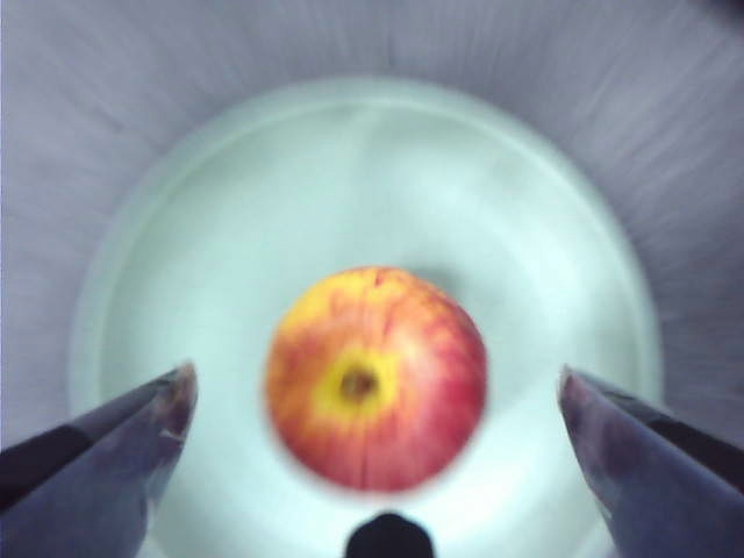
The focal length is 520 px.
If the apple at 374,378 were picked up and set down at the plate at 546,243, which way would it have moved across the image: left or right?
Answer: right
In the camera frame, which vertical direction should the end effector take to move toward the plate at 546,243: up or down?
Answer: up
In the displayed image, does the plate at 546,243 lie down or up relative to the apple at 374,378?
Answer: up
